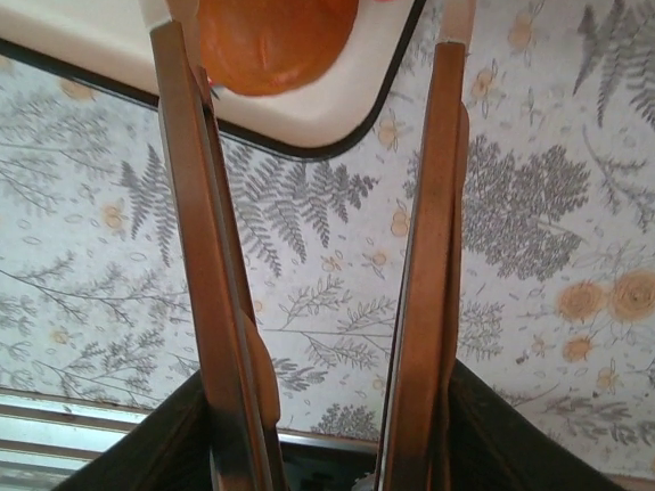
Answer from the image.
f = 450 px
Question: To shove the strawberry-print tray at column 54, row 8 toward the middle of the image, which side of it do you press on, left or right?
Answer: left

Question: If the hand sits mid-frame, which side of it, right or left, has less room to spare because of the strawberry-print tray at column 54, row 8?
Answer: left

